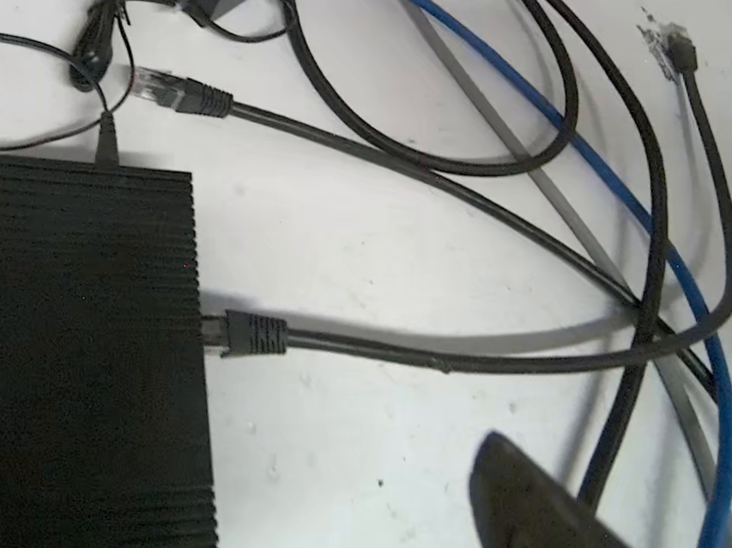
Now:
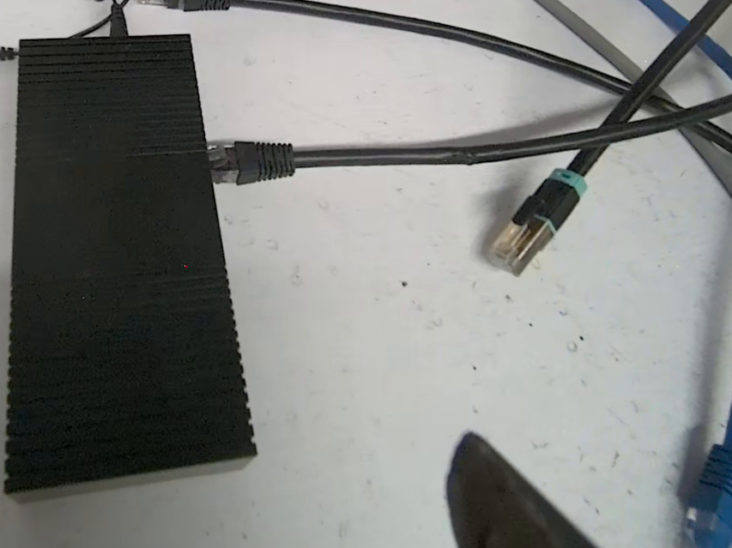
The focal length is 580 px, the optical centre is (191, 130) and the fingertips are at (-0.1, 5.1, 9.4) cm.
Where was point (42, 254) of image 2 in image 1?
[1, 458]
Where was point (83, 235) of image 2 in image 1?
[54, 439]
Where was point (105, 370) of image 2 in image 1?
out of view
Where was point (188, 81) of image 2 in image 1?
[186, 234]
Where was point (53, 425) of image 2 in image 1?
out of view
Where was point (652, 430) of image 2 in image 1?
out of view
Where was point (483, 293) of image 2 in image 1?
[455, 498]
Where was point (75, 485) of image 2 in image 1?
out of view
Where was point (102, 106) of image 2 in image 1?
[86, 258]
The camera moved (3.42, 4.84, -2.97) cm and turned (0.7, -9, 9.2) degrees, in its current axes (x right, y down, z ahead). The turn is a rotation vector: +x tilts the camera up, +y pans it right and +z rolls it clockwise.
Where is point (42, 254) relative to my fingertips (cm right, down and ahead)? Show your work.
Same point in image 1: (1, 458)
Lens distortion: small
With the camera's turn undone = (1, 458) rotated by (-0.7, 9, -9.2) degrees = (150, 476)
Parallax in y = 476 - 254 = 222 px
Pixels from centre = 476 - 130 = 346 px
Depth = (focal length × move down - pixels from centre × move ahead) / parallax = (580 × 4.84 - 346 × (-2.97)) / 222 = (2807.2 - (-1027.62)) / 222 = 3834.82 / 222 = 17.3 cm
Right of the camera ≈ -4.4 cm
Down from the camera ≈ 3.5 cm
From the fingertips = (right, down, depth) - fingertips = (-4.4, 3.5, 17.3) - (-0.1, 5.1, 9.4) = (-4.3, -1.6, 7.9) cm
Between the fingers? no
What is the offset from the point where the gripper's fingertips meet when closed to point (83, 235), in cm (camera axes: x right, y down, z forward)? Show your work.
Same point in image 1: (54, 439)
Lens distortion: small
With the camera's turn undone = (54, 439) rotated by (-0.7, 9, -9.2) degrees = (197, 453)
Parallax in y = 453 - 235 = 218 px
Pixels from centre = 453 - 130 = 323 px
Depth = (focal length × move down - pixels from centre × move ahead) / parallax = (580 × 4.84 - 323 × (-2.97)) / 218 = (2807.2 - (-959.31)) / 218 = 3766.51 / 218 = 17.3 cm
Right of the camera ≈ -3.2 cm
Down from the camera ≈ 2.9 cm
From the fingertips = (right, down, depth) - fingertips = (-3.2, 2.9, 17.3) - (-0.1, 5.1, 9.4) = (-3.1, -2.2, 7.9) cm
Between the fingers? no
